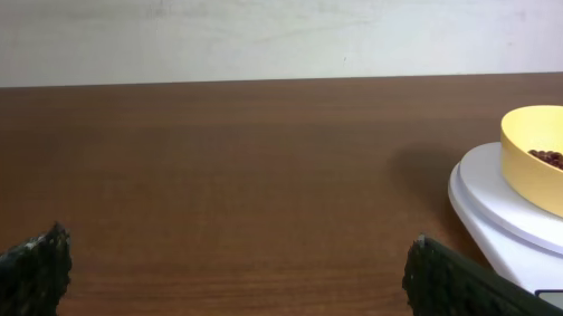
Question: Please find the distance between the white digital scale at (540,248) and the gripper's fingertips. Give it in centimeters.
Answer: About 28.7 centimeters

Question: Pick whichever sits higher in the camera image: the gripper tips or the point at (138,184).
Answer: The point at (138,184)

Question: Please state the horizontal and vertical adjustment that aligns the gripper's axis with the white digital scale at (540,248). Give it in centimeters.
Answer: 22.2 centimeters to the right and 12.8 centimeters down

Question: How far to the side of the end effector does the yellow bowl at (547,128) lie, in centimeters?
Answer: 28.0 centimeters to the right

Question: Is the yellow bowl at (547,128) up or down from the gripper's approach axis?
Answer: Down

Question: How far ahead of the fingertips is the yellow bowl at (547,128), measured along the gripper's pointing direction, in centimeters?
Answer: About 22.6 centimeters

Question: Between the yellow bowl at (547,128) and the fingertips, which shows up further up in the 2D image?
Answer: The yellow bowl at (547,128)

